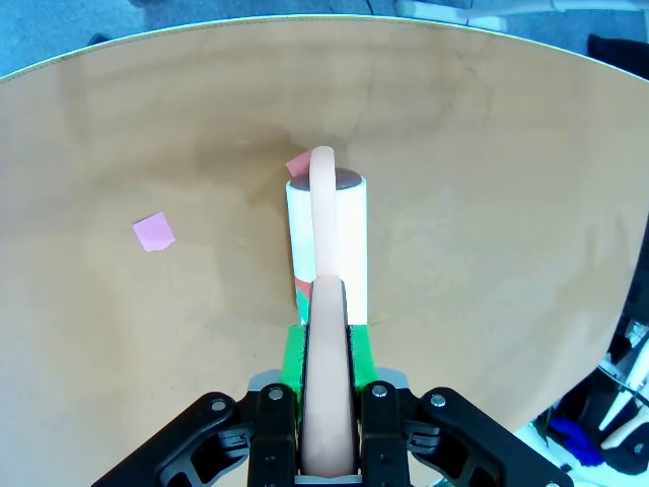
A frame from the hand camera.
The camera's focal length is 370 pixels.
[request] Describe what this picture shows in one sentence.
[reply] A black gripper with green parts and a long pale pink piece down its middle reaches over a white cylinder on a tan, round-edged table, with small pink pieces nearby.
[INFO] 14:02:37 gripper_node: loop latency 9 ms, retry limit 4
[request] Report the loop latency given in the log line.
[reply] 9 ms
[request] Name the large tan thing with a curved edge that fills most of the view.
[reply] It is a tabletop.
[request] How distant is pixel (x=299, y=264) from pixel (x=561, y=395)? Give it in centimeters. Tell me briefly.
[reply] About 66.5 centimeters.
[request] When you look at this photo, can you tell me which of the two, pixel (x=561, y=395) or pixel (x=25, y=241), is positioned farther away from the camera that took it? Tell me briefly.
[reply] The more distant is pixel (x=561, y=395).
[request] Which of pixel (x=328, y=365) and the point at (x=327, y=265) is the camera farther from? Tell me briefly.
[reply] the point at (x=327, y=265)
